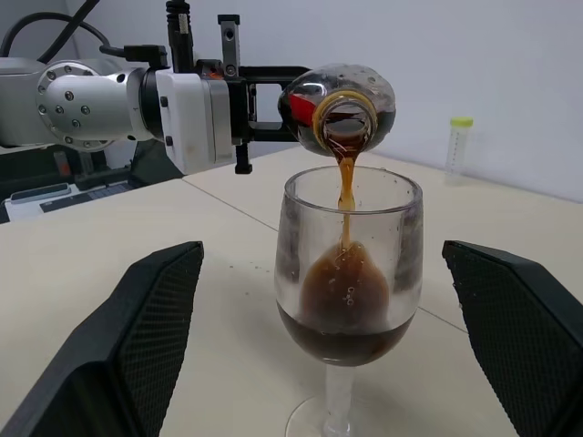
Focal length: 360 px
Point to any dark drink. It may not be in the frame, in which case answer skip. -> [342, 337]
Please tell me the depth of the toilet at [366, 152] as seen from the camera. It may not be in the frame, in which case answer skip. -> skip
